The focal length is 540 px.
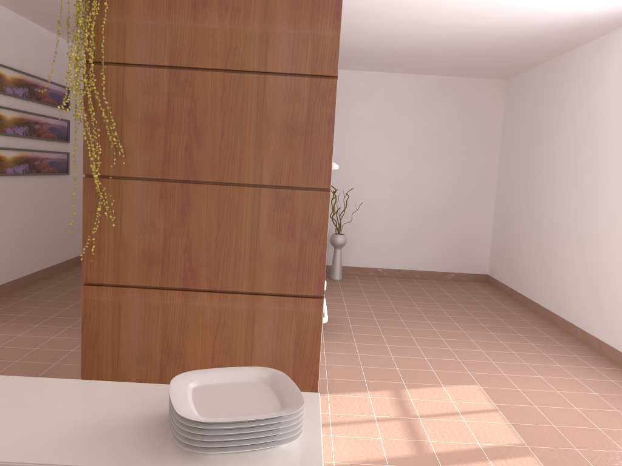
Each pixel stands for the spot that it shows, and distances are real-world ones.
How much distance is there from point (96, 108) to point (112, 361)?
3.07 ft

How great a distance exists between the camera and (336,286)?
5999 mm

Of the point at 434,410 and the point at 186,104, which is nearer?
the point at 186,104

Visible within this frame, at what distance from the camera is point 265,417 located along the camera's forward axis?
86 cm

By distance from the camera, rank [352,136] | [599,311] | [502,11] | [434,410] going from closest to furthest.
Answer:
[434,410], [502,11], [599,311], [352,136]

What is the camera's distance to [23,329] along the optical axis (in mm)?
3901

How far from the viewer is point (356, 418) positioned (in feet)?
9.18

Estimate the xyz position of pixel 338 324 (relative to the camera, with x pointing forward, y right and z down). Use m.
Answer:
(4.52, 0.23, 0.77)

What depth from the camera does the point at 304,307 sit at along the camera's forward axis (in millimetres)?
2008

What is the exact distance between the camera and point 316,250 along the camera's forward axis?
6.51 feet

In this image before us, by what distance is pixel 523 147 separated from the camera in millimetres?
5899

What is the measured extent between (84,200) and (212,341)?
70 centimetres

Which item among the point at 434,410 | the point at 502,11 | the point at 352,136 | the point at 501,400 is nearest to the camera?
the point at 434,410

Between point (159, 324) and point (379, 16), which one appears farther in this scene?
point (379, 16)

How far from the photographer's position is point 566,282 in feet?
15.6

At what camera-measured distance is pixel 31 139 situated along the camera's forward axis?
17.0 ft

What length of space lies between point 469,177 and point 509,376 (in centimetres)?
357

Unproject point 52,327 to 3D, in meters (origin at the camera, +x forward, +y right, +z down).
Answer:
(3.98, -1.91, 0.70)

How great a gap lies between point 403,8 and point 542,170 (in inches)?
93.9

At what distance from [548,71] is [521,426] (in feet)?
12.7

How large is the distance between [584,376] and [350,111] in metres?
4.05

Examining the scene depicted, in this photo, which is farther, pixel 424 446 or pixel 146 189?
pixel 424 446

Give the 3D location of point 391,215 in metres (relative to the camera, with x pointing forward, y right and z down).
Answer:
(6.70, 1.00, -0.22)
